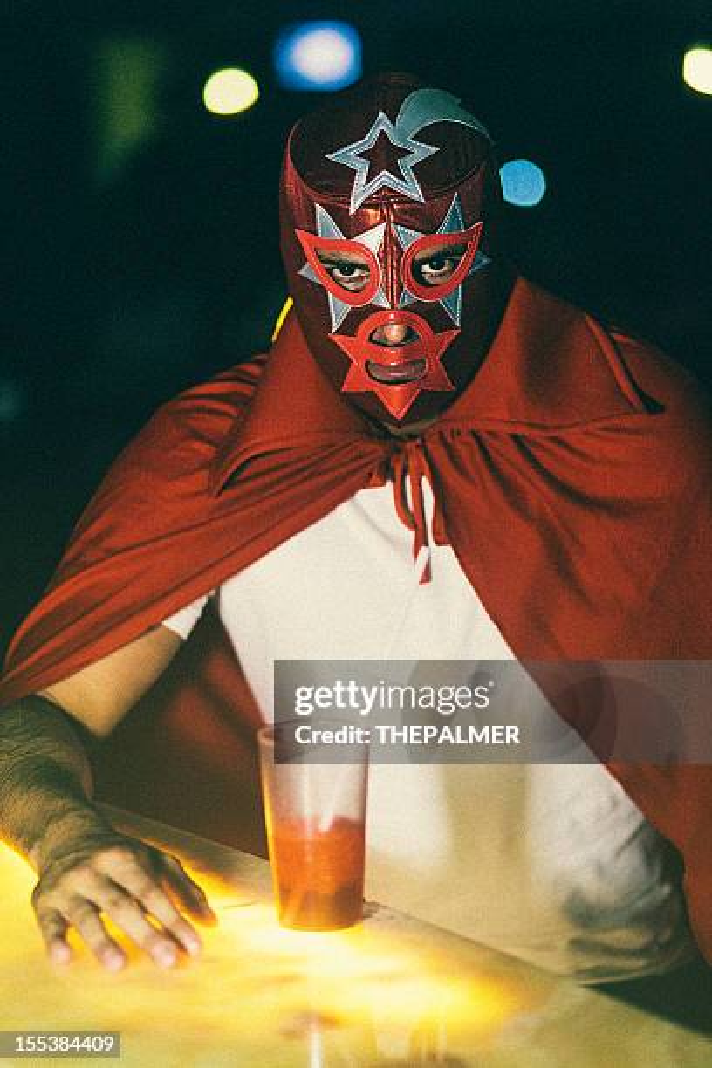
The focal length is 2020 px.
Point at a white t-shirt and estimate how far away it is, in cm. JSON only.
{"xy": [458, 817], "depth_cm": 156.7}
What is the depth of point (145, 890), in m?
1.232
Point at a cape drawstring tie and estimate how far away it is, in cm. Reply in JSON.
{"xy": [416, 508], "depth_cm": 156.6}
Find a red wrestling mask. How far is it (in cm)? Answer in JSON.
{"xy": [393, 243], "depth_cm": 152.7}
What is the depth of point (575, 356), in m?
1.569
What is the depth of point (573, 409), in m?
1.546
